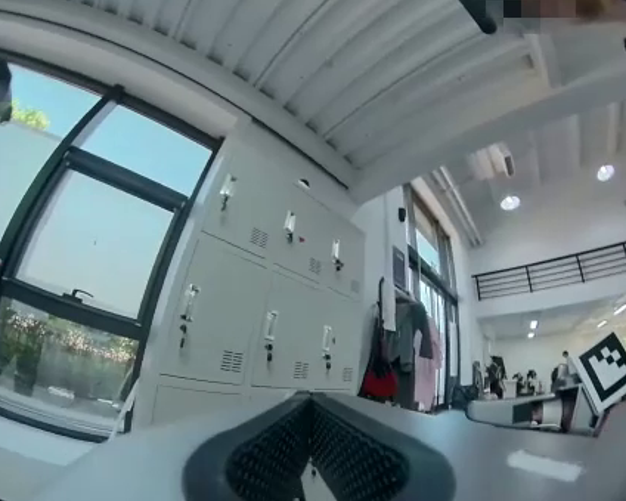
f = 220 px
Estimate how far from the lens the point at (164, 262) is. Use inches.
46.1
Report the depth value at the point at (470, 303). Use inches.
208.8
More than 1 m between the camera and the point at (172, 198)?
yep
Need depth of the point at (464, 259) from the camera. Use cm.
588.5
